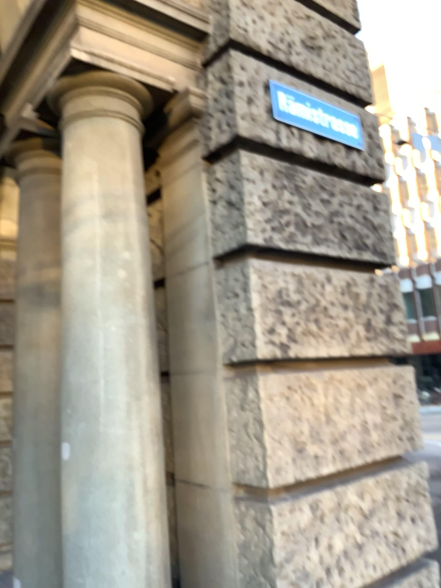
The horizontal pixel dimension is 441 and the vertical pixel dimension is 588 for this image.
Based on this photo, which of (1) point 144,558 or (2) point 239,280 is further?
(2) point 239,280

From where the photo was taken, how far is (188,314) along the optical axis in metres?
2.45

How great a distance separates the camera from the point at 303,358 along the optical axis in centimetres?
231

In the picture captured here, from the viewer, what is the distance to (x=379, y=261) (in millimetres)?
2768

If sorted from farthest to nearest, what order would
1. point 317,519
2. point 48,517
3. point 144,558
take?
1. point 48,517
2. point 317,519
3. point 144,558

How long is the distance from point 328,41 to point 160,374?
2.14 meters

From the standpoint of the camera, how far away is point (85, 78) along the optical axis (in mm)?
2162

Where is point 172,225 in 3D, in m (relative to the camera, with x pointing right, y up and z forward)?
(-0.25, 0.33, 2.63)

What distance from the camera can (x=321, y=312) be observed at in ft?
7.82

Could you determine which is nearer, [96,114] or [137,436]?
[137,436]

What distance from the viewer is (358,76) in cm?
297

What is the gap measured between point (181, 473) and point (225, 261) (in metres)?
1.04

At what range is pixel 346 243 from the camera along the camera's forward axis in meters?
2.64

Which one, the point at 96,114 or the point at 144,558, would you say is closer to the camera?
the point at 144,558

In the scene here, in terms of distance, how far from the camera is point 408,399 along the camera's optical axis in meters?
2.70

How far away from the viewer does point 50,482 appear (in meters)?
2.35

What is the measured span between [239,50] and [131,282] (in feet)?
4.33

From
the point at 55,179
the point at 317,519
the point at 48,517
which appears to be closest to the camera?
the point at 317,519

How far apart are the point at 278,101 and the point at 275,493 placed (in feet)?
6.03

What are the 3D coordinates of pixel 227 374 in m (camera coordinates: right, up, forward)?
(0.04, -0.39, 2.22)

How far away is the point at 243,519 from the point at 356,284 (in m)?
1.27

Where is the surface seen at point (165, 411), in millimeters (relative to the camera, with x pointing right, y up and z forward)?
(-269, -613, 2463)

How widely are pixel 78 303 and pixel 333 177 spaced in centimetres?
151
